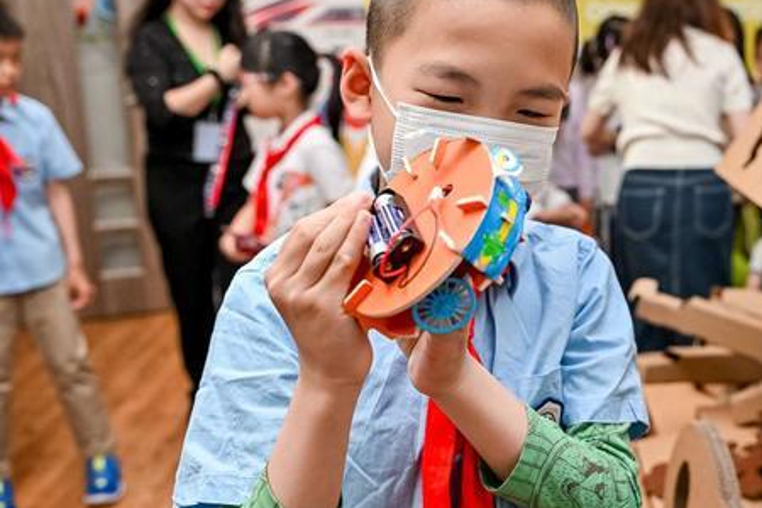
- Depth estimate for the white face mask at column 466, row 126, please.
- roughly 3.9 ft
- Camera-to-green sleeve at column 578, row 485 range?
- roughly 4.0 ft
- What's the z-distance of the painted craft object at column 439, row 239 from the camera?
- roughly 3.4 ft
